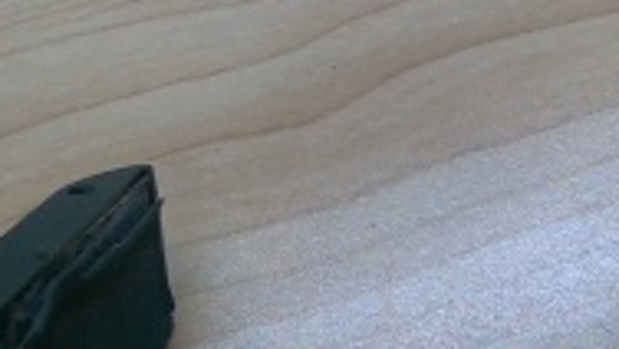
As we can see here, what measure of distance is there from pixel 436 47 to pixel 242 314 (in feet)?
0.186

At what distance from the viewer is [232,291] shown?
0.353ft

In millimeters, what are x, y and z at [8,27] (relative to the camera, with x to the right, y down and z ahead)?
(-52, -25, 135)

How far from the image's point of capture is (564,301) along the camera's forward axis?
0.102m

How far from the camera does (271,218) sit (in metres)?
0.112

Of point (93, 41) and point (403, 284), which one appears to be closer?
point (403, 284)

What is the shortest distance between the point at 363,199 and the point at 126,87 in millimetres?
45

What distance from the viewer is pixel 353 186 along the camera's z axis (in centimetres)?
11.4

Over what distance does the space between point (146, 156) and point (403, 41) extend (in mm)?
48

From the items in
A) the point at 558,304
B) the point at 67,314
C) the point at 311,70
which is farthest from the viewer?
the point at 311,70

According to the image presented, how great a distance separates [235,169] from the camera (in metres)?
0.117

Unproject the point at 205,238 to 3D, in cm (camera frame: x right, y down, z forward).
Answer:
(-1.5, 1.0, 11.2)

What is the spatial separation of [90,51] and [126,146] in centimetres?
2.1

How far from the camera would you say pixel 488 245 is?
10.7 centimetres

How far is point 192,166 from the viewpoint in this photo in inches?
4.65

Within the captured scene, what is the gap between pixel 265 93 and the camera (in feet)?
0.404

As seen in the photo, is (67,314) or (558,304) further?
(558,304)

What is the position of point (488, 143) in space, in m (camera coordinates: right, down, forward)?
(0.029, -0.005, 0.115)

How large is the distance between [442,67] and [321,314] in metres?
0.048

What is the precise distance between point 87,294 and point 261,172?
0.145 ft

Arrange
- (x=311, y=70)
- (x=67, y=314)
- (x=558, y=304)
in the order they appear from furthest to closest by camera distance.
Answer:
1. (x=311, y=70)
2. (x=558, y=304)
3. (x=67, y=314)

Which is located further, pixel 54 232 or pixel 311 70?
pixel 311 70

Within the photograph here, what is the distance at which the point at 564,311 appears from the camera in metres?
0.101
